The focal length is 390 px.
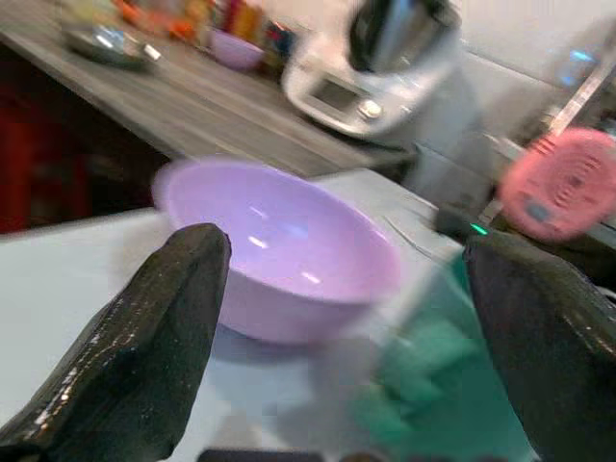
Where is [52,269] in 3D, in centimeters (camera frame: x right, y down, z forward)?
(-14.0, 2.5, 21.2)

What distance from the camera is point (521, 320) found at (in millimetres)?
76

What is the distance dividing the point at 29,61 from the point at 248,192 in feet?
1.571

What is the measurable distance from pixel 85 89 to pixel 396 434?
52.3 cm

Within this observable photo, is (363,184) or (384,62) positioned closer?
(363,184)

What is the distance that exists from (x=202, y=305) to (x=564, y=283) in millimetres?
67

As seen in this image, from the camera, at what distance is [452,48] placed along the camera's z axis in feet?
2.478

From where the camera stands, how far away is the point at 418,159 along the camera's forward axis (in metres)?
0.960

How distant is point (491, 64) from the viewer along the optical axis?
86.8cm

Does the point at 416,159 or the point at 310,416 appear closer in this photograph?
the point at 310,416

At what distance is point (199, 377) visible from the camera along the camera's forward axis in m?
0.081

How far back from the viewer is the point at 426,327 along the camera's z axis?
146 mm

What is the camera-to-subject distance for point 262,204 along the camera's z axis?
0.274 m

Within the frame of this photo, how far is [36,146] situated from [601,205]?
3.519 feet

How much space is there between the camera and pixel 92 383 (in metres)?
0.053

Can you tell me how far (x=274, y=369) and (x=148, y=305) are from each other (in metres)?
0.159

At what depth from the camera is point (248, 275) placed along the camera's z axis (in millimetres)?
161

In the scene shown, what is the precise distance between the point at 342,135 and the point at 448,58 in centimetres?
24.8

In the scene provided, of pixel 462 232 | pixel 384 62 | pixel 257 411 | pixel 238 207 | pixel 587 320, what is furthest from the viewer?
pixel 384 62

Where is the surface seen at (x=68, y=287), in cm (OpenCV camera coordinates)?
(-12.7, 3.3, 20.6)

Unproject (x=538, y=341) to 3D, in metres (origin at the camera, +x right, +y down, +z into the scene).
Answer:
(0.042, 0.021, 0.070)

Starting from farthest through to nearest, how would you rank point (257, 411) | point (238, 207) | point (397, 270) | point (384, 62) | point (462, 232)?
point (384, 62)
point (462, 232)
point (238, 207)
point (397, 270)
point (257, 411)
